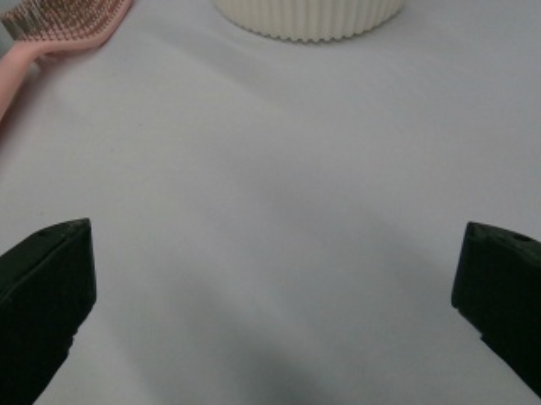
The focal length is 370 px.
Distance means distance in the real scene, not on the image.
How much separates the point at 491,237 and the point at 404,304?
0.072 meters

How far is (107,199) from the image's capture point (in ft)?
0.599

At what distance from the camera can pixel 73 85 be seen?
0.787 feet

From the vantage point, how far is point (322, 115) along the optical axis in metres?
0.205

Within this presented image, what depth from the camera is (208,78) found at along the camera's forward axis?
0.231m

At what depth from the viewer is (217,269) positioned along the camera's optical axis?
0.516 feet

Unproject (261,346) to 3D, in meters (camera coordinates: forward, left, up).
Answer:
(0.138, 0.004, -0.054)

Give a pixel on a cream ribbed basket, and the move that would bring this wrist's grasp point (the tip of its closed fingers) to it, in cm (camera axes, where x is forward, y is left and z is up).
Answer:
(310, 17), offset (11.5, -2.6, 12.0)

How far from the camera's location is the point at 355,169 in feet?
0.599

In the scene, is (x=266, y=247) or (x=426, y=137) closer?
(x=266, y=247)

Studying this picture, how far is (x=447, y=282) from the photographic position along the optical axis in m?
0.148

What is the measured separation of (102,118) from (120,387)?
0.156 m

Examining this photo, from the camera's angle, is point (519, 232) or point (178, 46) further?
point (178, 46)

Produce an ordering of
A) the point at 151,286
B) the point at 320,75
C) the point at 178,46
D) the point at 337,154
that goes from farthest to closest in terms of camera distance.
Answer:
the point at 178,46, the point at 320,75, the point at 337,154, the point at 151,286

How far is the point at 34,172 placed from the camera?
0.197 m

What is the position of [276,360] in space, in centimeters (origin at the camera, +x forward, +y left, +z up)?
(13.5, -0.2, -5.8)

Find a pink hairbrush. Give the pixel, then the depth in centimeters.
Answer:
[5, 68], 21.9 centimeters

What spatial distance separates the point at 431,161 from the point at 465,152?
17 mm
